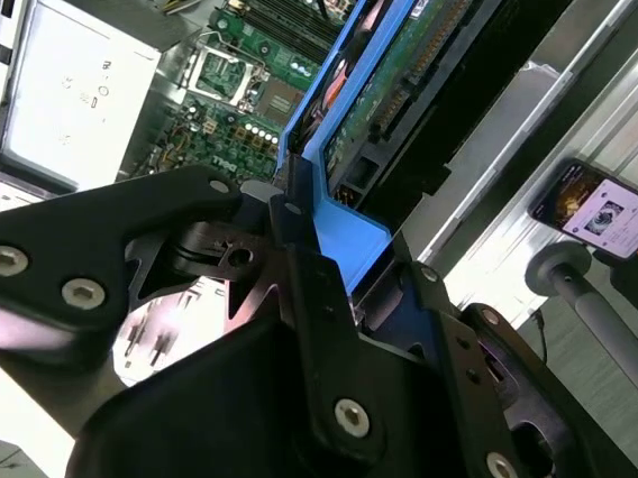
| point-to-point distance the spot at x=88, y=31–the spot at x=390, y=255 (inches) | 9.8 |
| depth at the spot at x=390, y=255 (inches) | 5.3 |
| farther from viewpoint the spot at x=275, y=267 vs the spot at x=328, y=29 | spot at x=328, y=29 |
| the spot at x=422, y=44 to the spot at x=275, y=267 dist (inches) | 2.9 |
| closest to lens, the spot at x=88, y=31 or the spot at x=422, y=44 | spot at x=422, y=44 |
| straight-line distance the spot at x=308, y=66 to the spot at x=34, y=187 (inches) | 10.1 |
